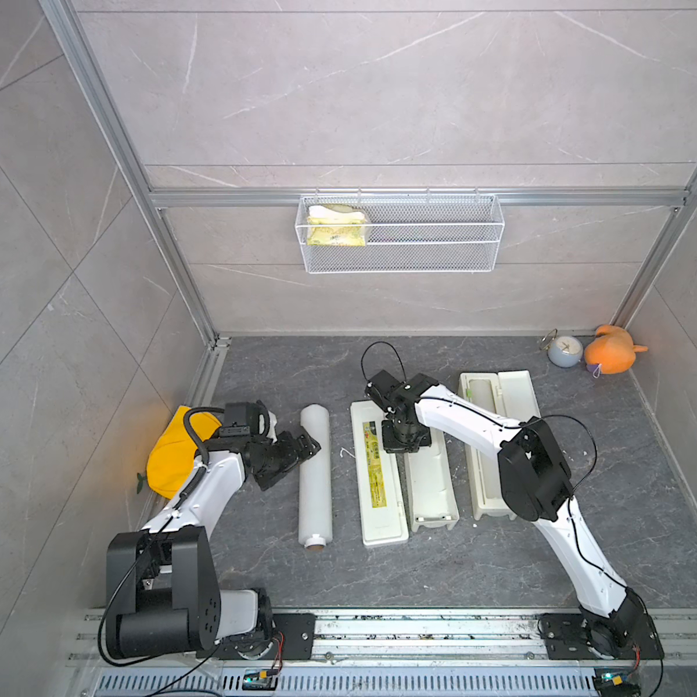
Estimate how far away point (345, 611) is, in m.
0.790
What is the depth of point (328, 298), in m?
1.184
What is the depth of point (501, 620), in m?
0.781
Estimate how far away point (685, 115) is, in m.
0.826
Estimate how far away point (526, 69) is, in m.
0.762
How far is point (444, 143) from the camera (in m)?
0.859
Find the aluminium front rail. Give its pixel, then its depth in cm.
(345, 637), 76.3 cm
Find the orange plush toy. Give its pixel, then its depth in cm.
(613, 348), 109.3 cm
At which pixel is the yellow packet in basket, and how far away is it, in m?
(327, 225), 0.885 m
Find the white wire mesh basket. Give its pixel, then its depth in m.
(359, 233), 0.884 m
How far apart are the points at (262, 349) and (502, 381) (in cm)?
66.6
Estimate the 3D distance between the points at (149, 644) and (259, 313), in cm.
91.3
